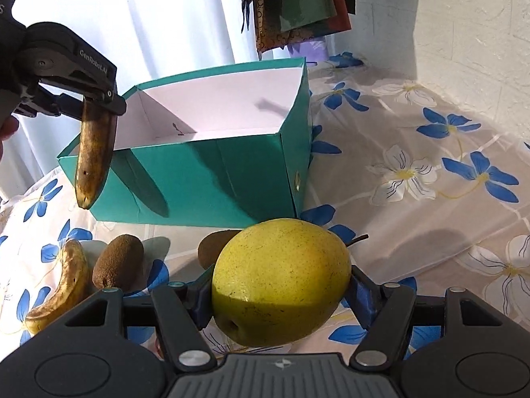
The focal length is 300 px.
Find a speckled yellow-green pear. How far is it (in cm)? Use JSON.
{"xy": [281, 282], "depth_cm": 9.9}
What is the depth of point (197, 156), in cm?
23.7
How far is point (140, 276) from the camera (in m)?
0.282
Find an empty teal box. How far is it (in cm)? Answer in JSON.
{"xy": [215, 177], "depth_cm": 25.0}
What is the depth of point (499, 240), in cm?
24.3
